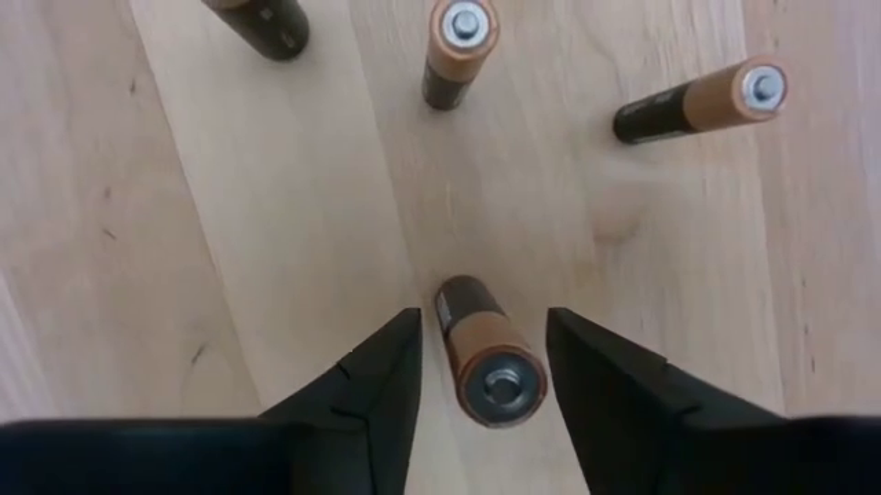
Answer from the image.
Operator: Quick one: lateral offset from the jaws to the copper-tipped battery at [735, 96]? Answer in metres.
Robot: 0.035 m to the right
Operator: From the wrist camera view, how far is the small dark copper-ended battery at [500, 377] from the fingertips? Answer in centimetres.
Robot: about 3.7 cm
